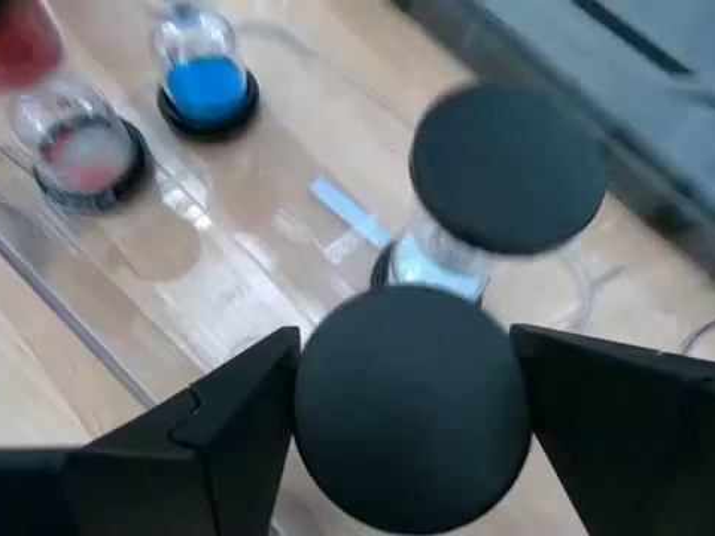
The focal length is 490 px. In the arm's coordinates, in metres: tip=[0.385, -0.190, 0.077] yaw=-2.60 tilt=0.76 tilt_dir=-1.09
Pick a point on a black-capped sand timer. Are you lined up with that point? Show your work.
Black-capped sand timer: at (413, 405)
Where the gripper would land, going straight down: (412, 348)
Error right in the image: about -0.003 m
Error up in the image: about -0.015 m
Image right, in the arm's axes = (cos(yaw), sin(yaw)) = (cos(-2.60), sin(-2.60)) = (-0.857, -0.516)
Image up, in the arm's axes = (-sin(yaw), cos(yaw)) = (0.516, -0.857)
Move = error right * image right + error up * image up = -0.003 * (-0.857, -0.516) + (-0.015) * (0.516, -0.857) = (-0.005, 0.014) m
New position = tip + move = (0.385, -0.190) + (-0.005, 0.014) = (0.380, -0.176) m
Length of the move = sqrt((-0.005)^2 + 0.014^2) = 0.015 m
Lined up (within 0.02 m)? 0.015 < 0.02, so yes
